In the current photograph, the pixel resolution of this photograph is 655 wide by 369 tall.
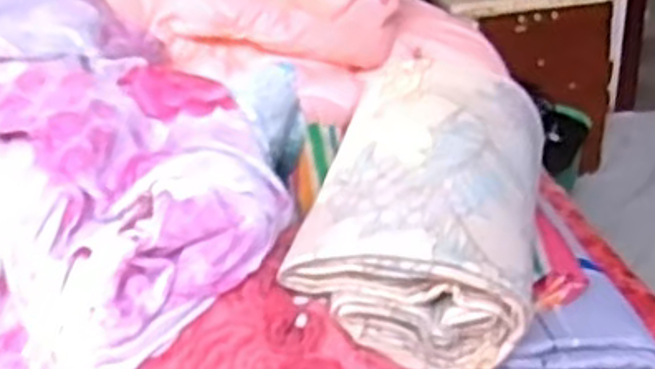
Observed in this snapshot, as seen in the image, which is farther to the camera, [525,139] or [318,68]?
[318,68]

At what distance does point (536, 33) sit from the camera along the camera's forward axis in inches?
96.79

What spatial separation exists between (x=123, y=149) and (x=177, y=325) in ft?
1.10

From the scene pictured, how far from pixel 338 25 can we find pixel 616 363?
3.238 ft

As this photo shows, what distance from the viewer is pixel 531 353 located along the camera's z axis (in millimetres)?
895

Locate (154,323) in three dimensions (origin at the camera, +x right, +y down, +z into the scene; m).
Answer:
(-0.154, 0.124, 0.863)

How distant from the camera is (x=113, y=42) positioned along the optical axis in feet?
4.40

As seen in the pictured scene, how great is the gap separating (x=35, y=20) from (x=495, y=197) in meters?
0.74

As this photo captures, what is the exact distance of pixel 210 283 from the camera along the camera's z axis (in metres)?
0.89

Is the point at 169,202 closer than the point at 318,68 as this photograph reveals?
Yes

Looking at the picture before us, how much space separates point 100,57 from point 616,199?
5.803 feet

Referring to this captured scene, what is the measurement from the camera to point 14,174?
1075 mm

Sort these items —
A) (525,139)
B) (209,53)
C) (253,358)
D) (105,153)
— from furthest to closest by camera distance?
(209,53), (105,153), (525,139), (253,358)

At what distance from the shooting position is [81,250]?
3.232ft

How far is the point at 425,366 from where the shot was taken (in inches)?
34.67

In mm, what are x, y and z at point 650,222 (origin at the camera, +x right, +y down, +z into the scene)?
(866, 101, 2522)

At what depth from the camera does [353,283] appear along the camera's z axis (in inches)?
34.62

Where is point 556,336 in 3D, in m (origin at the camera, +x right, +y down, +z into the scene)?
(0.220, 0.146, 0.906)

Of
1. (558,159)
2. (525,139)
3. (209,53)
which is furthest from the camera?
(558,159)

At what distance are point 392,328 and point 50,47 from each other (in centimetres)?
60.9

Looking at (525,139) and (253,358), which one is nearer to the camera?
(253,358)

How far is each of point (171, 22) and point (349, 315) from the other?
33.03 inches

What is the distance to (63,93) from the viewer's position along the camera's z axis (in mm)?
1144
